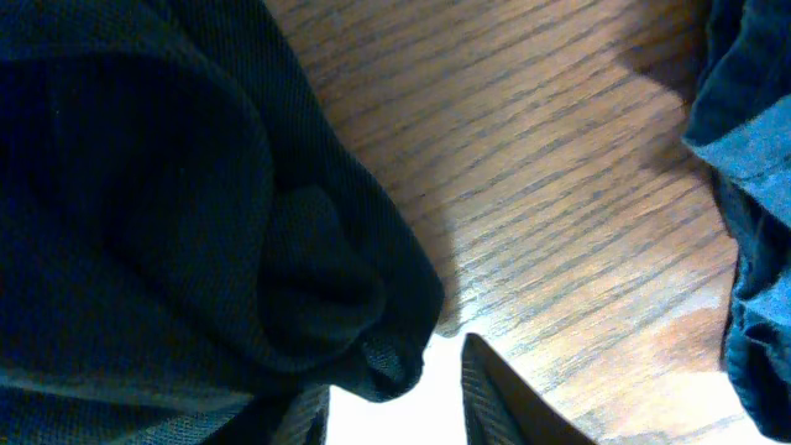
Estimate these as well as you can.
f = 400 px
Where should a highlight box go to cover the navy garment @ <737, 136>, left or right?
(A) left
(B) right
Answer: B
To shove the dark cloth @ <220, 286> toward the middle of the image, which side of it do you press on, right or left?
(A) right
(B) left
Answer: B
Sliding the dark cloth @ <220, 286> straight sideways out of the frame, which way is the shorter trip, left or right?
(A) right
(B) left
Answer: B
